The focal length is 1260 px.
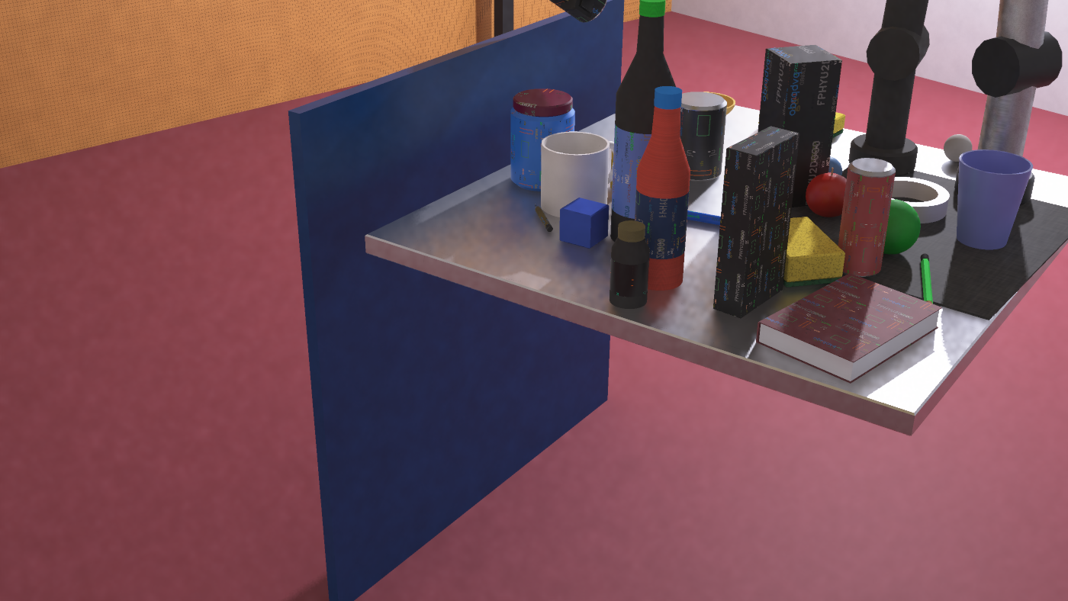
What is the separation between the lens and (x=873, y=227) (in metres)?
1.453

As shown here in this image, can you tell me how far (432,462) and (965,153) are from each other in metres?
0.951

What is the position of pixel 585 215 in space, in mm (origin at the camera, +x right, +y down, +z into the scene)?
(63, -104, 1543)

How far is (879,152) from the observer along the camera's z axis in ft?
5.791

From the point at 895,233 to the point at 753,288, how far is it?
226 mm

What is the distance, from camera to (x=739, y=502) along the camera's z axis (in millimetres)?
2192

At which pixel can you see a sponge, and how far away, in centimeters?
[811, 255], 145.2 centimeters

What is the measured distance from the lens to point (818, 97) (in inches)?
63.44

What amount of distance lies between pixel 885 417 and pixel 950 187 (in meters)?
0.614

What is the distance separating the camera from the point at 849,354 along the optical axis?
1.279 m

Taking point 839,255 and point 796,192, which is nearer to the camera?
point 839,255

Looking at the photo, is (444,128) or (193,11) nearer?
(444,128)

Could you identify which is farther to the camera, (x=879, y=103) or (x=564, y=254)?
(x=879, y=103)

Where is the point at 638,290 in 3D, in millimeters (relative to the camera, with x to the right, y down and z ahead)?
(117, -11, 1410)

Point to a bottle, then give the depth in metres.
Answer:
(629, 266), 1.393 metres

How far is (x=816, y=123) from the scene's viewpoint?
5.341 ft

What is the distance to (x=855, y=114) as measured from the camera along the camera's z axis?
405.7 centimetres

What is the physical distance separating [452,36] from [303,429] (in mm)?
2426

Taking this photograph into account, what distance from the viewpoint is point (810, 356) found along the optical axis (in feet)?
4.284
